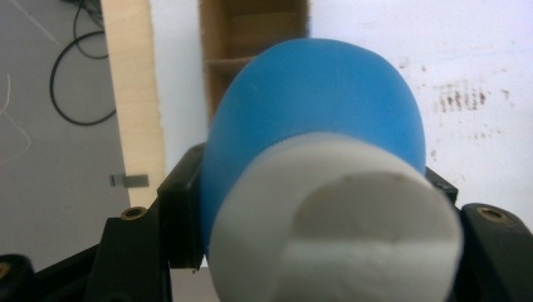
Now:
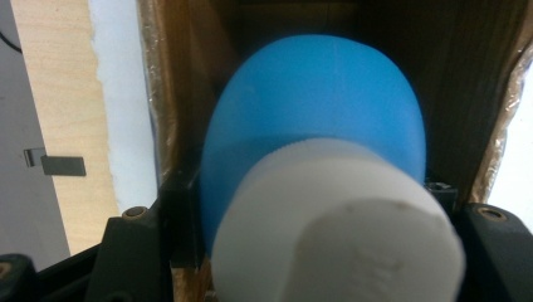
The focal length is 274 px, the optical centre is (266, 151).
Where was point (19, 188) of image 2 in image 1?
[64, 236]
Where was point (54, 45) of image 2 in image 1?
[135, 111]
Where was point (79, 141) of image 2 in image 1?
[146, 164]
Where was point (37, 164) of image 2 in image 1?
[117, 183]
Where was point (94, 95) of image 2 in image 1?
[156, 135]
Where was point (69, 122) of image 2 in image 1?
[140, 153]
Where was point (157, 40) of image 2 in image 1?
[208, 100]
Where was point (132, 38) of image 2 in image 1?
[179, 102]
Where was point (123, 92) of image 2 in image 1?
[174, 131]
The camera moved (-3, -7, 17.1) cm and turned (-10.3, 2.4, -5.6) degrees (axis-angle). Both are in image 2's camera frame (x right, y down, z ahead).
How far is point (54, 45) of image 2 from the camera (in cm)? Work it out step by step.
Same point in image 1: (135, 111)
Lens distortion: small
Without the rotation = (135, 111) rotated by (10.3, -2.4, 5.6) degrees = (121, 43)
Disparity in x = 121 - 54 = 67 px
Pixels from centre = 121 - 266 = -145 px
Depth = (focal length * move right - pixels from centre * move ahead) / disparity = (274 * (-3) - (-145) * 17.1) / 67 = (-822 - (-2479.5)) / 67 = 1657.5 / 67 = 24.7 cm
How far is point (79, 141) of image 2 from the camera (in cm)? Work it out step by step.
Same point in image 1: (146, 164)
Lens distortion: small
Without the rotation = (146, 164) rotated by (10.3, -2.4, 5.6) degrees = (132, 102)
Disparity in x = 132 - 79 = 53 px
Pixels from centre = 132 - 266 = -134 px
Depth = (focal length * move right - pixels from centre * move ahead) / disparity = (274 * (-3) - (-134) * 17.1) / 53 = (-822 - (-2291.4)) / 53 = 1469.4 / 53 = 27.7 cm
